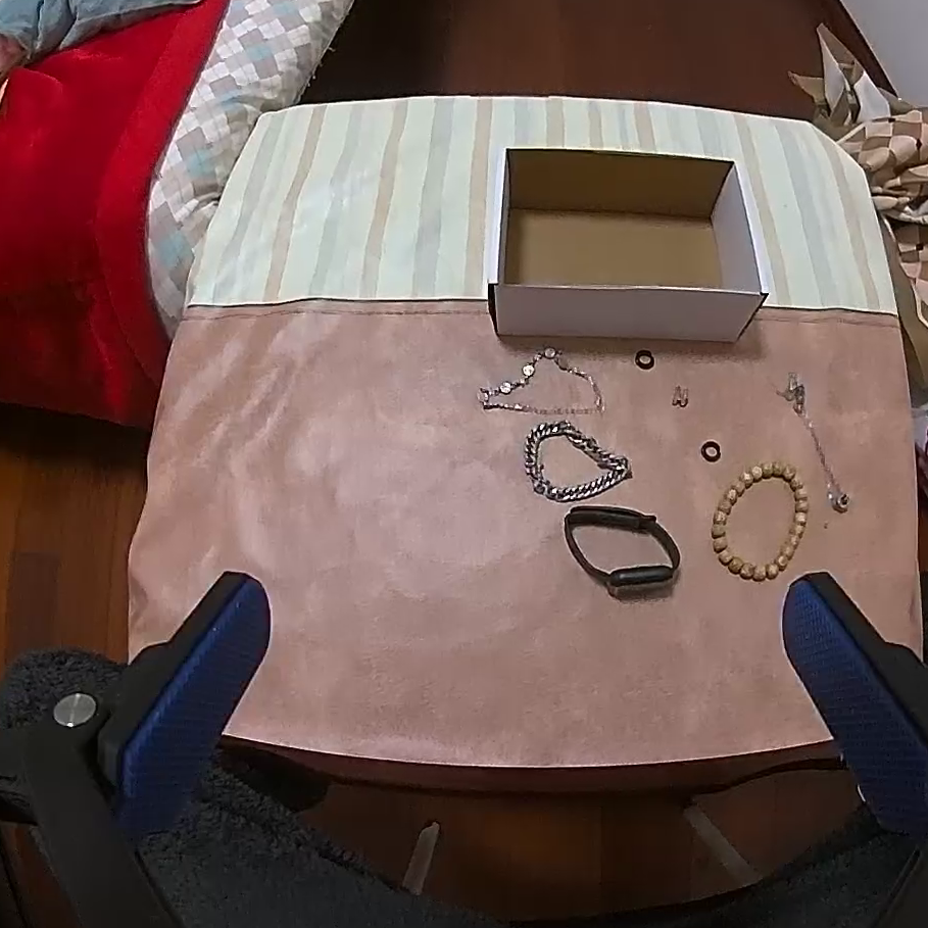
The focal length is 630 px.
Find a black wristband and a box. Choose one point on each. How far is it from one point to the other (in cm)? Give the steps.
Black wristband: pixel (628, 583), depth ≈ 36.6 cm
Box: pixel (645, 246), depth ≈ 46.4 cm
Offset across the image ≈ 23.0 cm
Depth offset = 46.4 − 36.6 = 9.8 cm
Total distance = √(offset across the image² + depth offset²) = √(23.0² + 9.8²) = 25.0 cm
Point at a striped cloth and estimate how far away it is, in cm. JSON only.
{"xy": [344, 200], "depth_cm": 48.3}
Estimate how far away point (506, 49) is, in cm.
117.6
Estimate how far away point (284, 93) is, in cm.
57.5
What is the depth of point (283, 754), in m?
0.333
